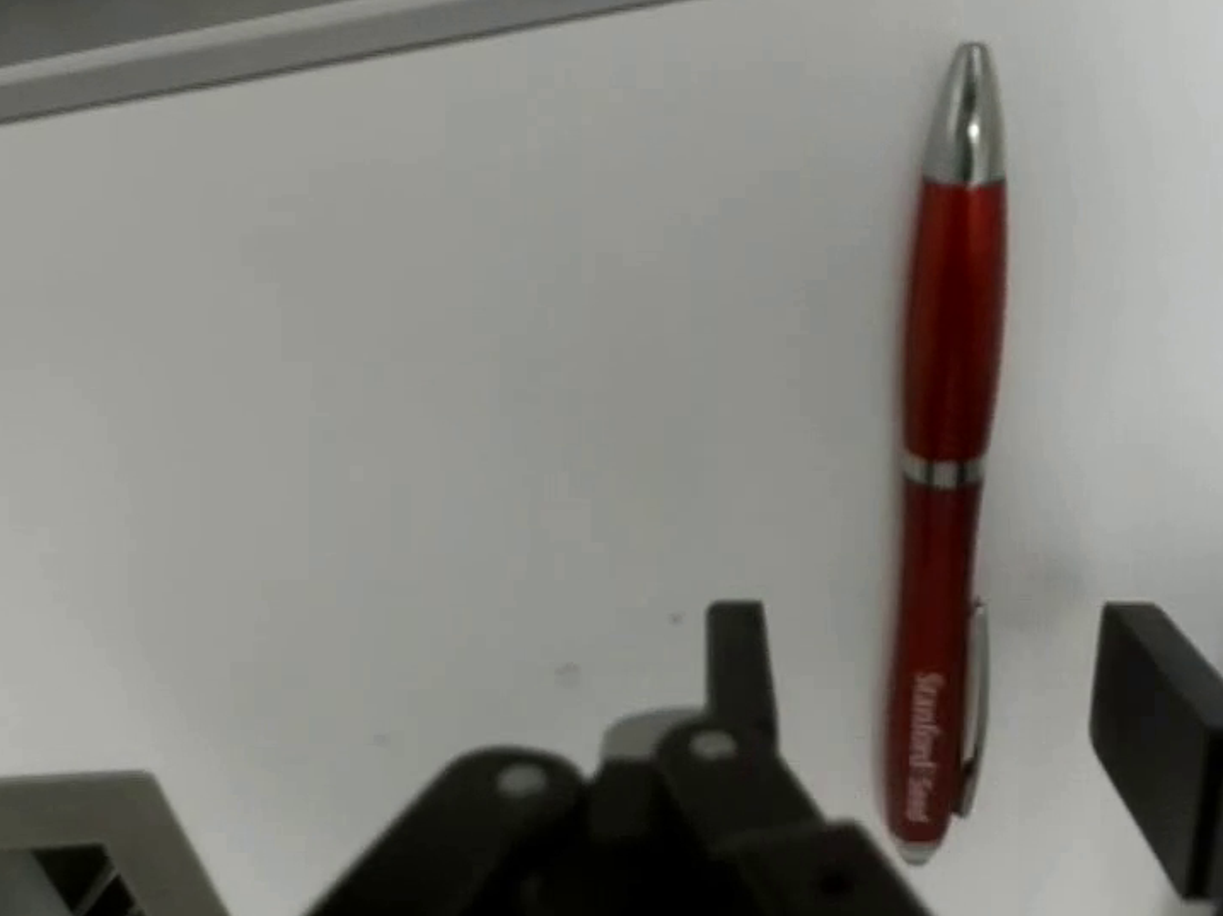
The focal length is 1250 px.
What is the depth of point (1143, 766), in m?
0.15
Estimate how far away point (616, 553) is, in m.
0.20
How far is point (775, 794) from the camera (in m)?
0.12
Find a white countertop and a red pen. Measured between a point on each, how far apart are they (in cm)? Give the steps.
White countertop: pixel (365, 437), depth ≈ 19.0 cm
Red pen: pixel (957, 326), depth ≈ 16.5 cm
Offset in the image plane ≈ 8.6 cm
Depth offset = 19.0 − 16.5 = 2.5 cm
Distance = √(offset in the image plane² + depth offset²) = √(8.6² + 2.5²) = 9.0 cm
